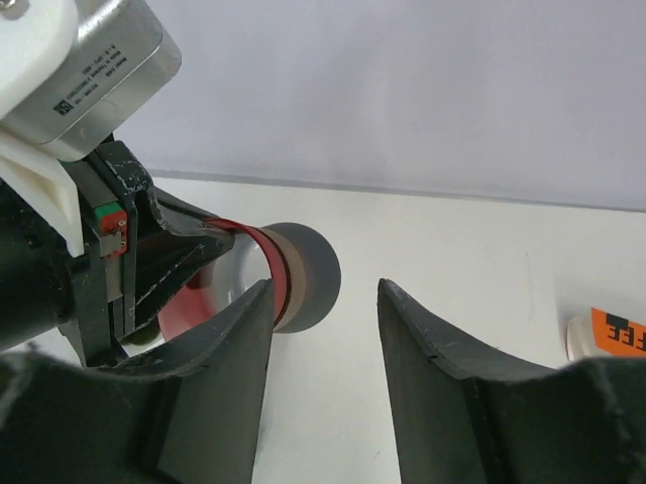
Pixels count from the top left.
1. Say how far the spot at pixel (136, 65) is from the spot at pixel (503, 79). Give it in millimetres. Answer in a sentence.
distance from the spot at pixel (136, 65) to the spot at pixel (503, 79) is roughly 479 millimetres
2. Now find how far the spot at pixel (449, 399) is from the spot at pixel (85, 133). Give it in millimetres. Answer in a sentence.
A straight line from the spot at pixel (85, 133) to the spot at pixel (449, 399) would be 104 millimetres long.
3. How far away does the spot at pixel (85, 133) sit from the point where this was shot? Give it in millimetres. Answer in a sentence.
The depth of the spot at pixel (85, 133) is 99 millimetres.
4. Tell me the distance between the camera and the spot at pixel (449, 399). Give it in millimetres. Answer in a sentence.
Seen from the camera, the spot at pixel (449, 399) lies at a depth of 64 millimetres.
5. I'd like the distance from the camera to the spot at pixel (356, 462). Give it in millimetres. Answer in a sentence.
In this image, the depth of the spot at pixel (356, 462) is roughly 453 millimetres.
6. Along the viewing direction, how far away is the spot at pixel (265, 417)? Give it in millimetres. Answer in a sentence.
From the viewpoint of this photo, the spot at pixel (265, 417) is 486 millimetres away.
